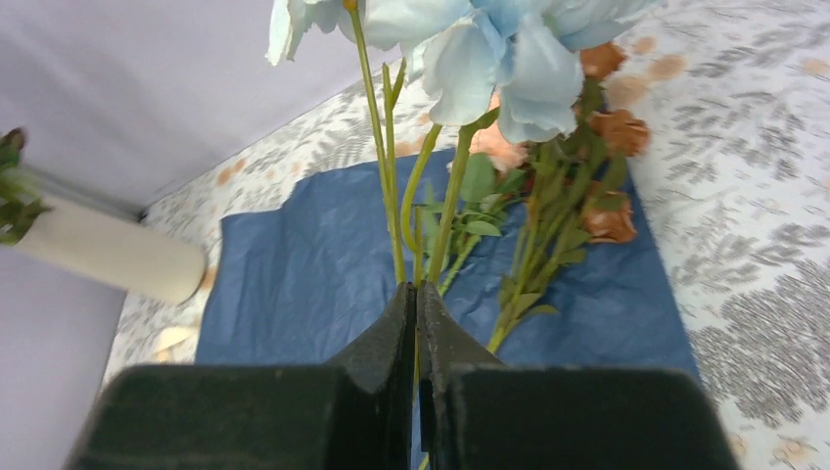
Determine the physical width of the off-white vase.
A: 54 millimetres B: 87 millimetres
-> B
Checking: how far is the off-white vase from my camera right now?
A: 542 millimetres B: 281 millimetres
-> A
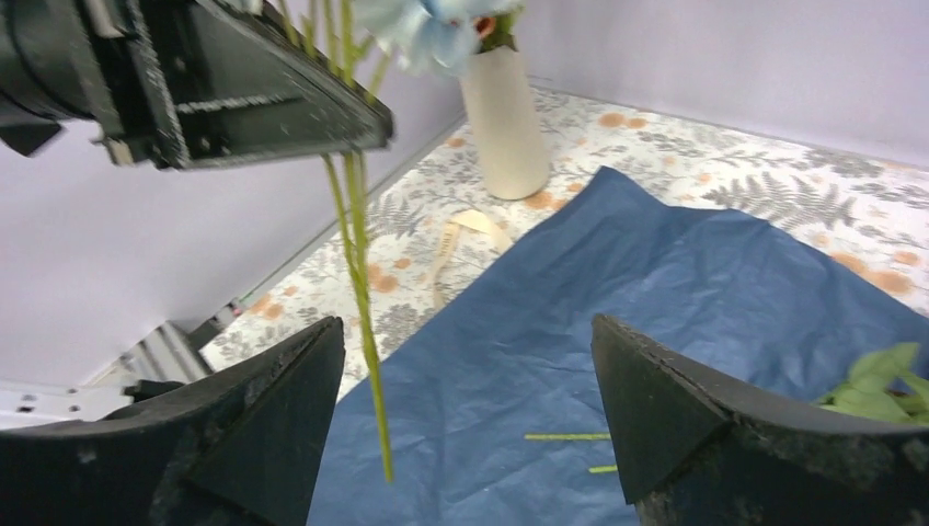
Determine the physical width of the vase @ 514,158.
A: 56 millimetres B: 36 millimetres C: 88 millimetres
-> C
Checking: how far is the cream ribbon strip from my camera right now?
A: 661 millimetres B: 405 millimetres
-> A
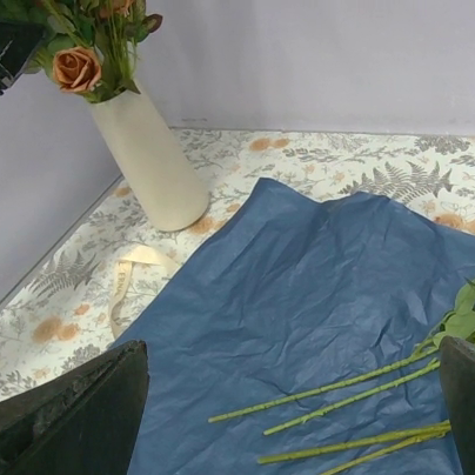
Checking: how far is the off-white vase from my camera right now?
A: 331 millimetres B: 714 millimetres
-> B
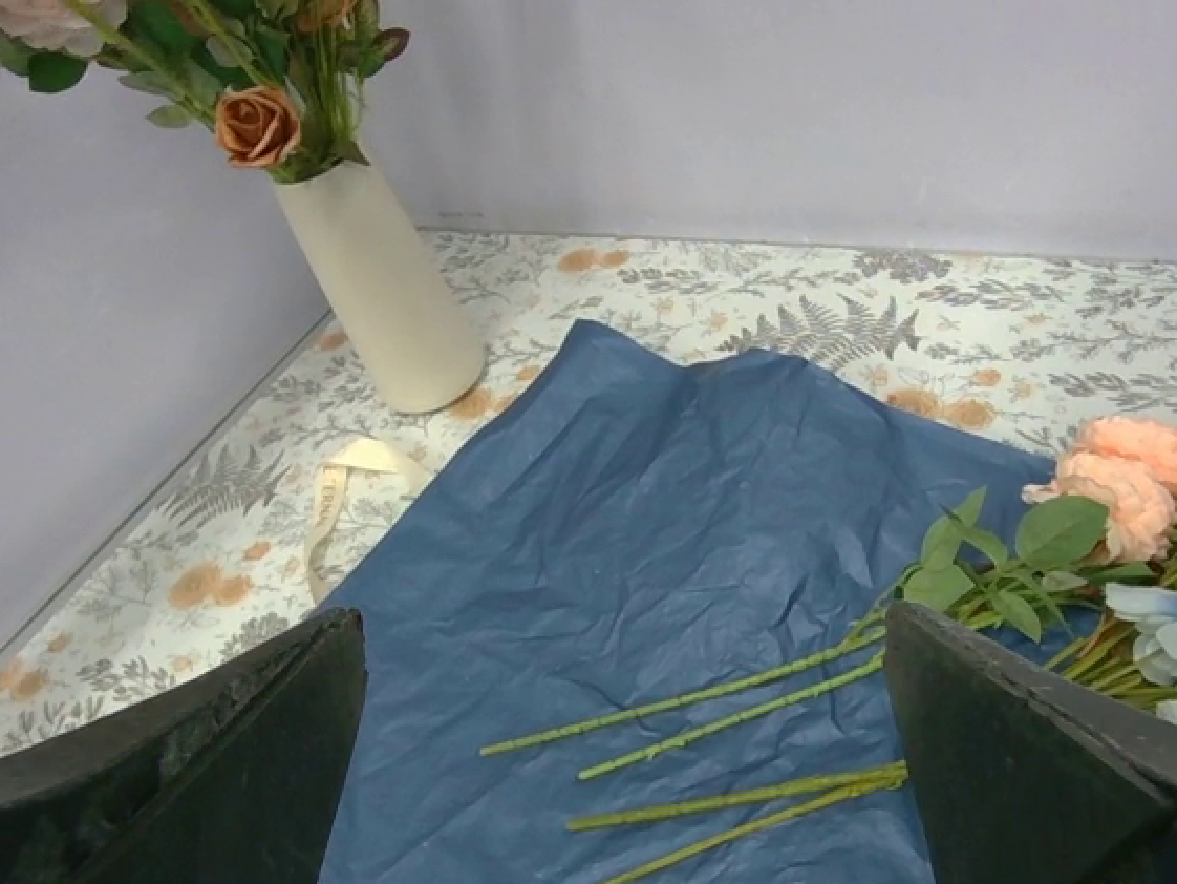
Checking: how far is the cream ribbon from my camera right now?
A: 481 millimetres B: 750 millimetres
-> B
